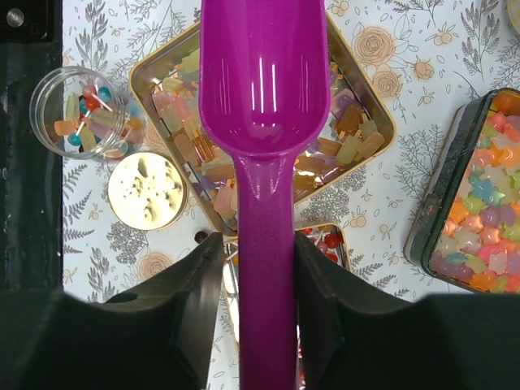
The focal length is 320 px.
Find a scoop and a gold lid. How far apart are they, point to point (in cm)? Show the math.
Scoop: at (264, 101), depth ≈ 16.0 cm
Gold lid: at (147, 188), depth ≈ 33.7 cm
Difference in the image plane ≈ 12.7 cm
Depth difference = 33.7 − 16.0 = 17.7 cm
Distance = √(difference in the image plane² + depth difference²) = √(12.7² + 17.7²) = 21.8 cm
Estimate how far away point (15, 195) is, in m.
0.36
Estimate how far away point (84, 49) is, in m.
0.35
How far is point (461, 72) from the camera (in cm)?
31.6
